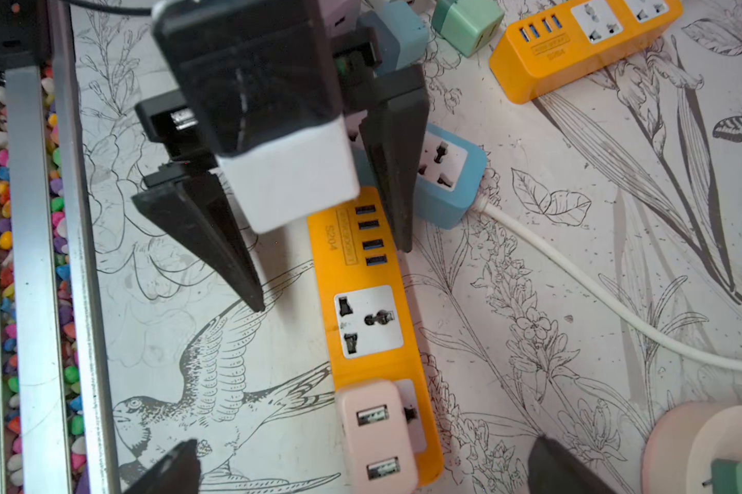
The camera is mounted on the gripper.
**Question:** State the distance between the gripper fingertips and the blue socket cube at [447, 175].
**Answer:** 17.9 centimetres

